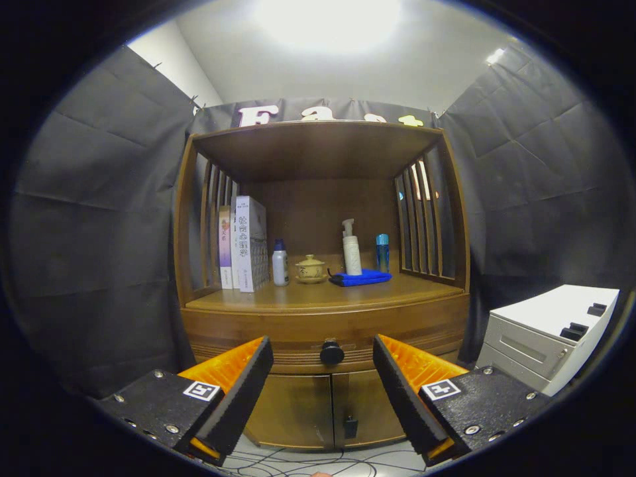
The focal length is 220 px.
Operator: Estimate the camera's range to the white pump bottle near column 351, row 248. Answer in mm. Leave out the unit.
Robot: 592
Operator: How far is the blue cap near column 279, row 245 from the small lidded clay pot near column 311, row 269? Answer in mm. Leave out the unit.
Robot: 107
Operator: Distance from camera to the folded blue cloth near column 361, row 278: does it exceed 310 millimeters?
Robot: yep
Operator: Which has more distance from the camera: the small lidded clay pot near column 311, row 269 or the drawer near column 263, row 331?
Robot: small lidded clay pot
